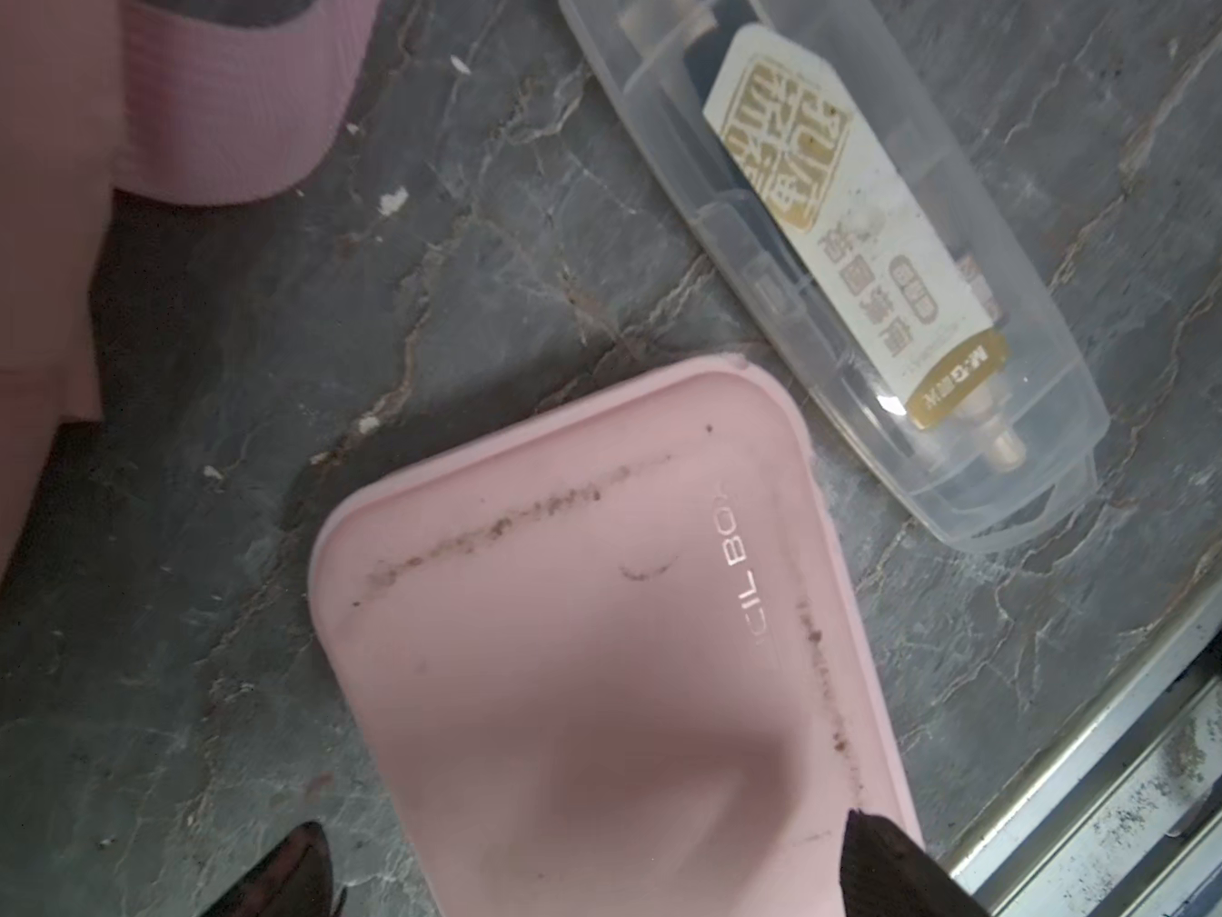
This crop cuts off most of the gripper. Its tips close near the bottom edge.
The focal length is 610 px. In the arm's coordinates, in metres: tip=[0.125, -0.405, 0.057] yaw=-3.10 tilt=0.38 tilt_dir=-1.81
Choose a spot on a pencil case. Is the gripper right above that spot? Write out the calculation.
Pencil case: at (575, 662)
Where the gripper would land: (583, 807)
Error right in the image ≈ -0.002 m
Error up in the image ≈ 0.026 m
Image right, in the arm's axes = (cos(yaw), sin(yaw)) = (cos(-3.10), sin(-3.10)) = (-0.999, -0.042)
Image up, in the arm's axes = (-sin(yaw), cos(yaw)) = (0.042, -0.999)
Move = error right × image right + error up × image up = -0.002 × (-0.999, -0.042) + 0.026 × (0.042, -0.999) = (0.003, -0.026) m
New position = tip + move = (0.125, -0.405) + (0.003, -0.026) = (0.128, -0.431) m
Distance to move = √(0.003² + (-0.026)²) = 0.026 m
Lined up (within 0.02 m)? 0.026 ≥ 0.02, so no
